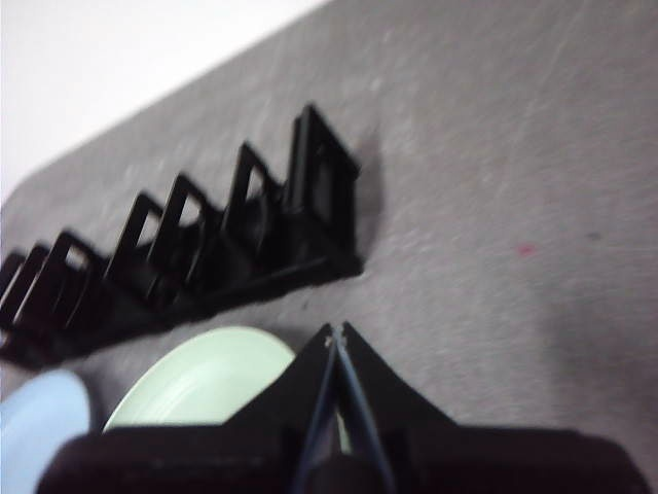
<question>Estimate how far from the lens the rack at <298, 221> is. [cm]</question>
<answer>about 29.6 centimetres</answer>
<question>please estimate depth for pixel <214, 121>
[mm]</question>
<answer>about 623 millimetres</answer>
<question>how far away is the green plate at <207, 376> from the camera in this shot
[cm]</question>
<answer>about 35.0 centimetres</answer>
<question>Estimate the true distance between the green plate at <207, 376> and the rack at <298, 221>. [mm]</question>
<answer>about 146 millimetres</answer>
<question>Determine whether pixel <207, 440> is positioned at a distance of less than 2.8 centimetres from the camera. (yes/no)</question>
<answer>no</answer>
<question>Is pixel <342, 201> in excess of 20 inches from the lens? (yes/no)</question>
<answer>no</answer>
